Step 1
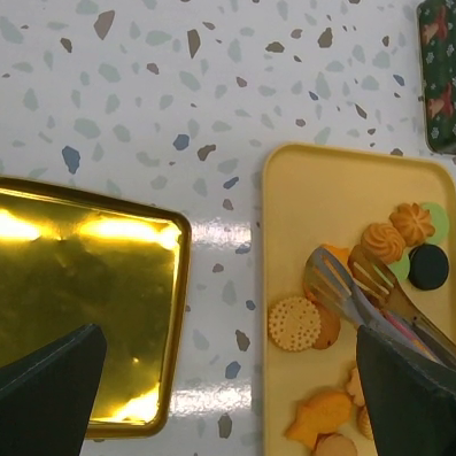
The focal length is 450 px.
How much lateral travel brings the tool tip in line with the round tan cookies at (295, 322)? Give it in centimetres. right 4.5
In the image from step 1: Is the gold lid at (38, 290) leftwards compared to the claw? yes
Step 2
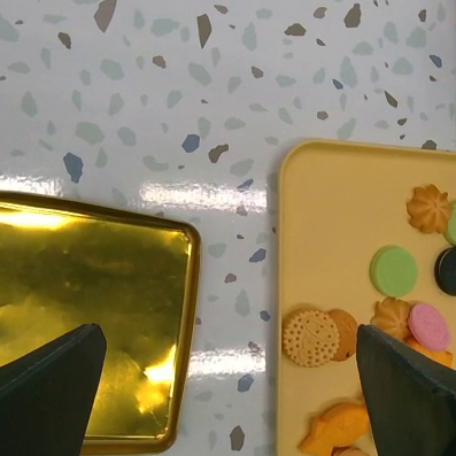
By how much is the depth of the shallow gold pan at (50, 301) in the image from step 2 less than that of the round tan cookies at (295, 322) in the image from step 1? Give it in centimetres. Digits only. 6.2
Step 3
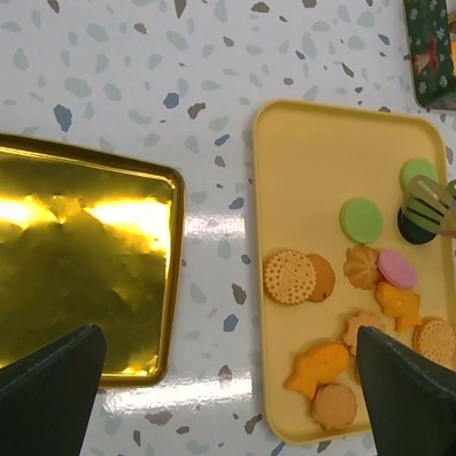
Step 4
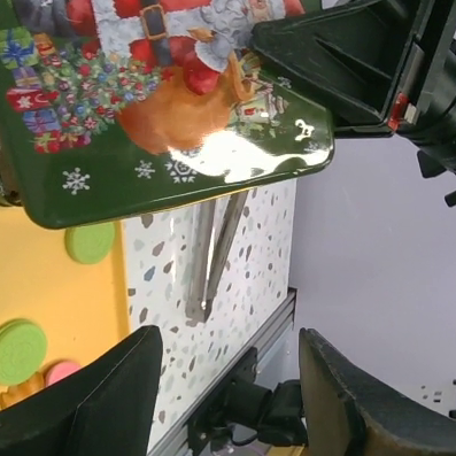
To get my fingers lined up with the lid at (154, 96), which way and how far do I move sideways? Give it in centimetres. left 3.8
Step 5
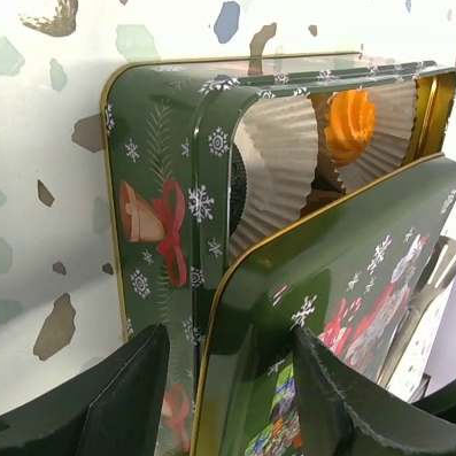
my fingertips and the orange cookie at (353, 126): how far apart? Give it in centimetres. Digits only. 12.1
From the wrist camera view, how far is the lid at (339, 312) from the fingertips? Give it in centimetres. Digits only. 5.6
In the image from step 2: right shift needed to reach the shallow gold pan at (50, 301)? no
